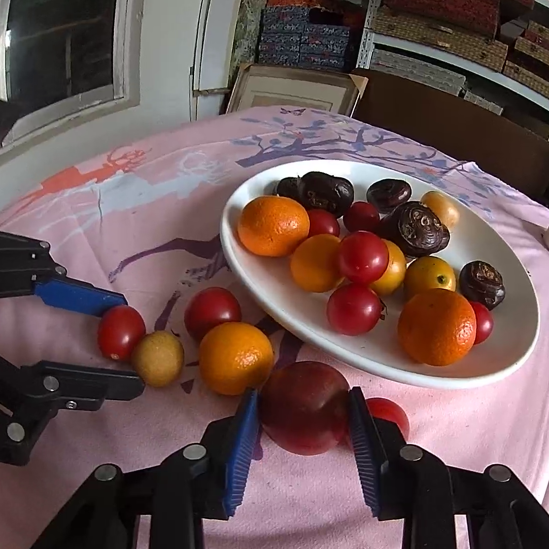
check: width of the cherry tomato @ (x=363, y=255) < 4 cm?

Yes.

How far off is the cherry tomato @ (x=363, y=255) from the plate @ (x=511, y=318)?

Approx. 13.9 cm.

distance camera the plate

Approx. 19.4 cm.

